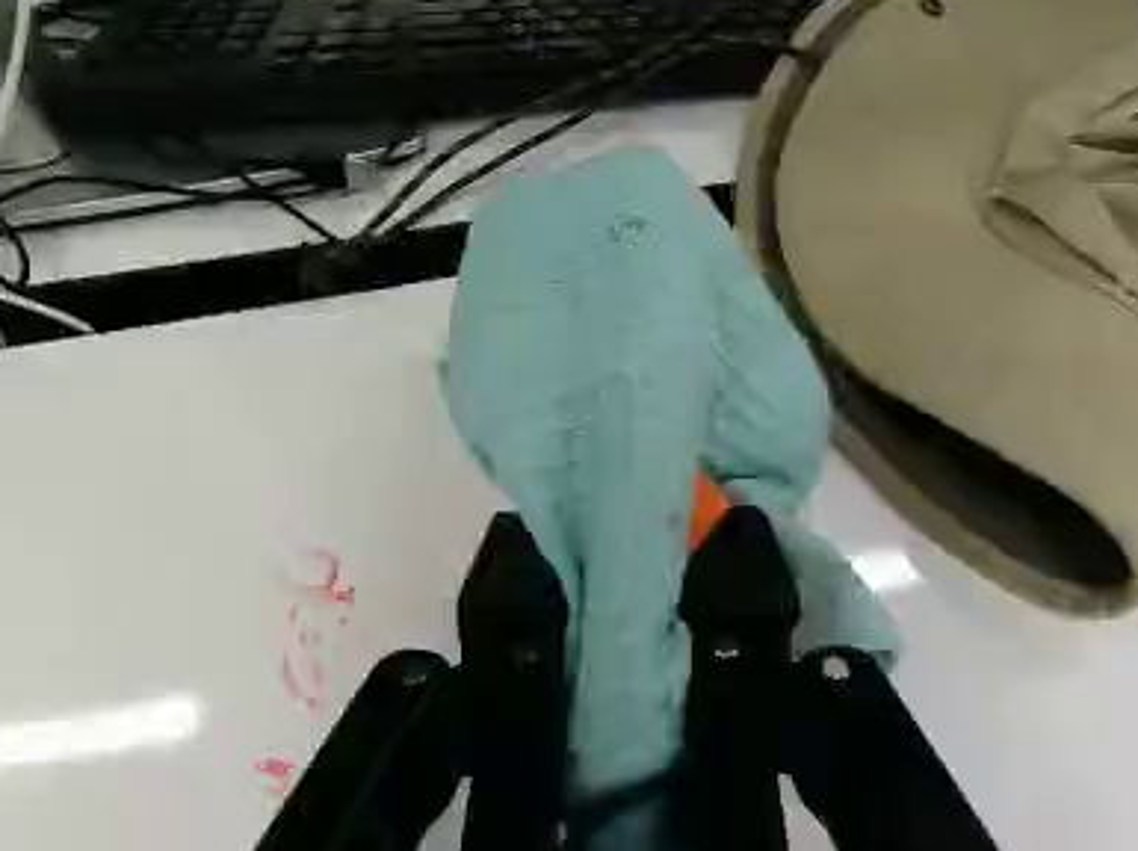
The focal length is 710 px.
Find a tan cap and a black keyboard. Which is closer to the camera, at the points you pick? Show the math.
Tan cap: at (1015, 231), depth ≈ 24.9 cm
Black keyboard: at (199, 60), depth ≈ 30.7 cm
Compare the depths: 24.9 < 30.7
Answer: tan cap
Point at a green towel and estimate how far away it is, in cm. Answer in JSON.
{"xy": [628, 359], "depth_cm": 12.7}
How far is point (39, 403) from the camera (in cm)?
23.5
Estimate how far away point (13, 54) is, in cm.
24.7
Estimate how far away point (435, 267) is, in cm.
29.1
